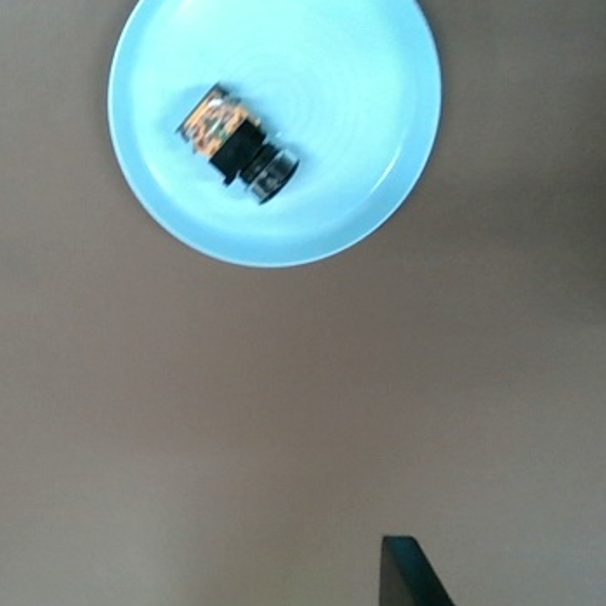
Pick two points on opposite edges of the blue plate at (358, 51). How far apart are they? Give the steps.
Physical size: about 18.6 cm
Edge pixels: (108, 96), (441, 96)
Size in pixels = 441 - 108 = 333 px
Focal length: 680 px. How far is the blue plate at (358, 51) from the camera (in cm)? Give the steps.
Distance = focal length * physical size / size in pixels = 680 * 18.6 / 333 = 38.0 cm
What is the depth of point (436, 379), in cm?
47.1
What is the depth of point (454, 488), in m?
0.51
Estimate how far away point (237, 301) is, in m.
0.45
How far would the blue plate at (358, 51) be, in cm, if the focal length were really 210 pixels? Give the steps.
Distance = focal length * physical size / size in pixels = 210 * 18.6 / 333 = 11.7 cm
